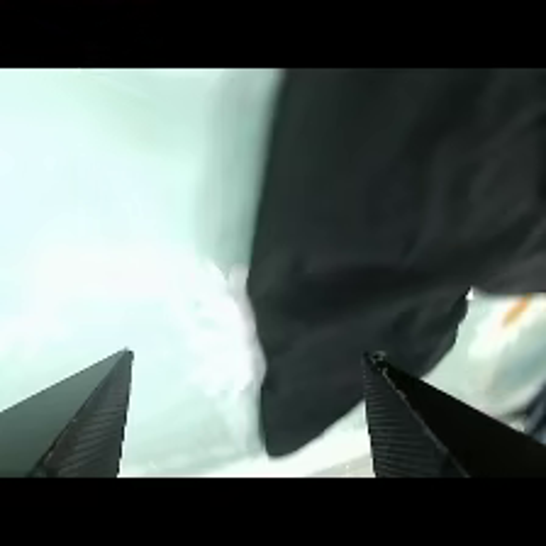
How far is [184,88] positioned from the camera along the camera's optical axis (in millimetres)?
196

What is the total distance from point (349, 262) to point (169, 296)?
0.111m

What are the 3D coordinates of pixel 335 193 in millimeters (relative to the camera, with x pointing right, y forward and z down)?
(38, 275, -42)

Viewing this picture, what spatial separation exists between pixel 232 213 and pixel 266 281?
5.4 cm

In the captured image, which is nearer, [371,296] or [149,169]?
[149,169]

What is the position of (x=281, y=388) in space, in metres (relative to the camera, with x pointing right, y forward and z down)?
(0.017, 0.369, 0.067)

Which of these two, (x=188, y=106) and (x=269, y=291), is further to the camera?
(x=269, y=291)

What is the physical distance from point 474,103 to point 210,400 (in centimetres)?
21.1

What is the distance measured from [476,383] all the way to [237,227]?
1.503ft

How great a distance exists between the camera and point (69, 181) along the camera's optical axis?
0.635 ft

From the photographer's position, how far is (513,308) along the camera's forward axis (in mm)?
527

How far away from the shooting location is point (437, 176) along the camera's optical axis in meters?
0.316

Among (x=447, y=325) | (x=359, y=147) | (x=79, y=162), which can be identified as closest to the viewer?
(x=79, y=162)

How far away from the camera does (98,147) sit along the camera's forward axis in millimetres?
192

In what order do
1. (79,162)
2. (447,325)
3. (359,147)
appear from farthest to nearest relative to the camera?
(447,325), (359,147), (79,162)

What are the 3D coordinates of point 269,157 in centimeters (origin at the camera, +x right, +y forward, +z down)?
(0.6, 23.7, -5.1)

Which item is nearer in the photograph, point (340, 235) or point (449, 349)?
point (340, 235)

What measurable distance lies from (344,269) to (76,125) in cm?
17.9

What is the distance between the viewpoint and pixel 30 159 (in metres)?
0.181

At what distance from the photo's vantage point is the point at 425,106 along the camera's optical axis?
274 mm

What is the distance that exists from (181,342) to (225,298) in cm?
3.0

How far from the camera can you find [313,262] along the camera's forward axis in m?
0.300

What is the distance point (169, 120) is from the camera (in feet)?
0.658
